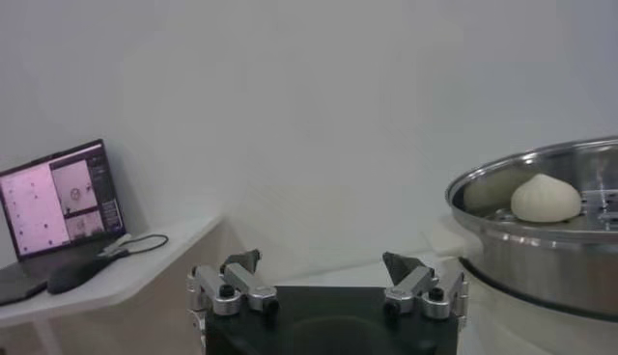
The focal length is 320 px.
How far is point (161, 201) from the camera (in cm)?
80.0
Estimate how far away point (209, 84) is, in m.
0.724
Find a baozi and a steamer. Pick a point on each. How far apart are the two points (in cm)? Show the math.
Baozi: pixel (546, 198), depth ≈ 38.8 cm
Steamer: pixel (541, 256), depth ≈ 25.0 cm
Offset in the image plane ≈ 11.4 cm
Depth offset = 38.8 - 25.0 = 13.8 cm
Total distance = sqrt(offset in the image plane^2 + depth offset^2) = sqrt(11.4^2 + 13.8^2) = 17.9 cm
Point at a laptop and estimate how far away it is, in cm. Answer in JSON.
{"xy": [58, 203], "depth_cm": 79.6}
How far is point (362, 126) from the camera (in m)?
0.689
